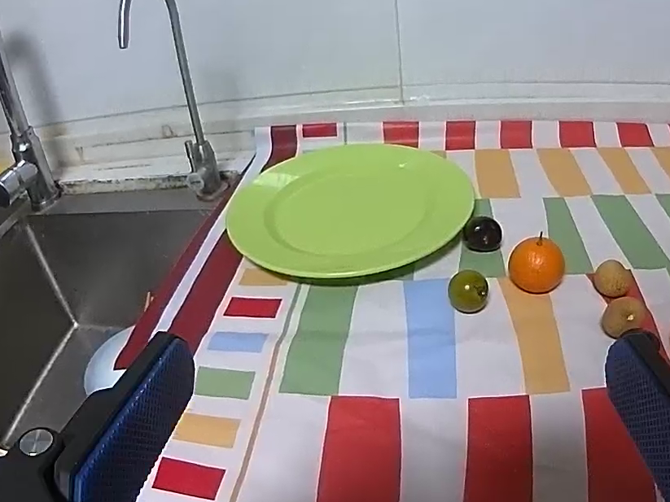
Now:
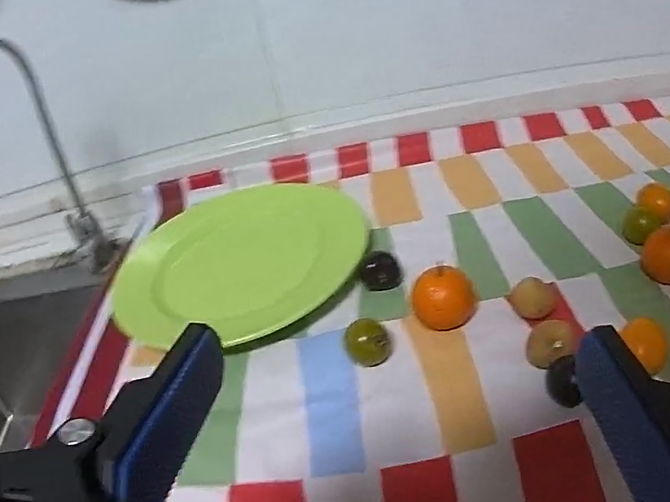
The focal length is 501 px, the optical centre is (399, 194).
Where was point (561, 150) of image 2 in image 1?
[647, 158]
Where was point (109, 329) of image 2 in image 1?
[219, 248]
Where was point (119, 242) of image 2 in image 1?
[228, 174]
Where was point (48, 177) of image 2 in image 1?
[160, 105]
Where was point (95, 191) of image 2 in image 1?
[210, 124]
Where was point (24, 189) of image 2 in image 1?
[134, 112]
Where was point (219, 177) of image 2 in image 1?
[333, 130]
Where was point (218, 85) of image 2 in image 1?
[345, 46]
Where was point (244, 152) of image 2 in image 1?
[359, 111]
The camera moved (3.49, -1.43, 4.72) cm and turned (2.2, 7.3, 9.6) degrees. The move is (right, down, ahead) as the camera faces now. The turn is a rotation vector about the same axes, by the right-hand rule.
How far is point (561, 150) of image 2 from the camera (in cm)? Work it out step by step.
Match in image 1: (647, 158)
Lens distortion: too large to triangulate
Depth by eye ≈ 49.7 cm
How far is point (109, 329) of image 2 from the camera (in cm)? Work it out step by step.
Match in image 1: (219, 248)
Lens distortion: too large to triangulate
Depth by eye ≈ 34.4 cm
